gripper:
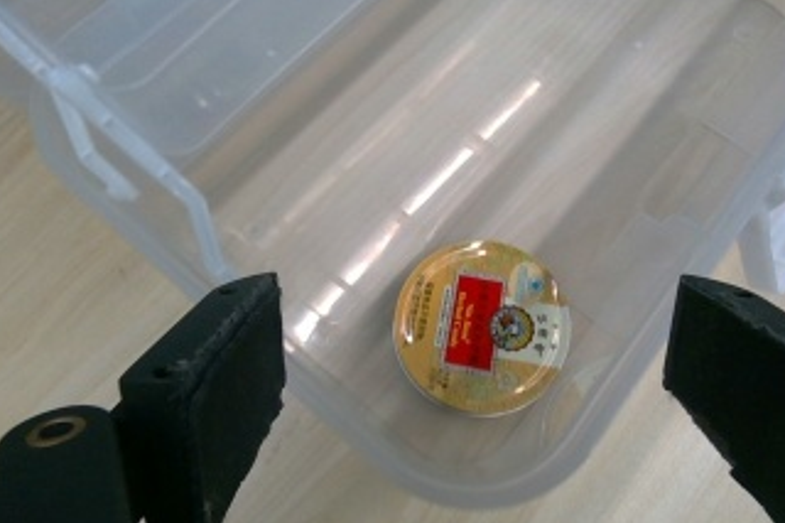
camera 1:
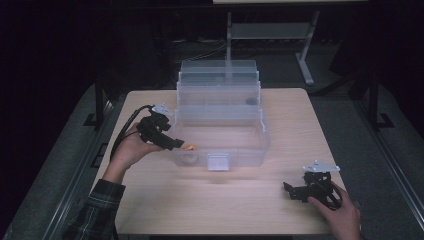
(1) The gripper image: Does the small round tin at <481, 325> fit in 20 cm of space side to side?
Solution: yes
